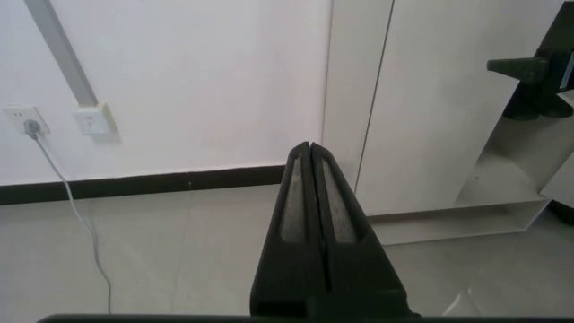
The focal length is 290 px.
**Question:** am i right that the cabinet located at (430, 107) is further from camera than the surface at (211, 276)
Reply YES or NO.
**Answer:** NO

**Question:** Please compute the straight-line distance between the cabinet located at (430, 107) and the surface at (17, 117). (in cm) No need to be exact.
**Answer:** Roughly 81 centimetres

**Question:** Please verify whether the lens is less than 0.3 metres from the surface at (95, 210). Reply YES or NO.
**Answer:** NO

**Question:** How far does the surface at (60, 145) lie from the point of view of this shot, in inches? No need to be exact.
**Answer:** Roughly 26 inches

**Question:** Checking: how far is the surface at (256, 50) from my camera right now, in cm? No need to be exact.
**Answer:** Roughly 60 centimetres

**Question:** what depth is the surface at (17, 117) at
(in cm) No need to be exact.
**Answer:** Roughly 61 centimetres

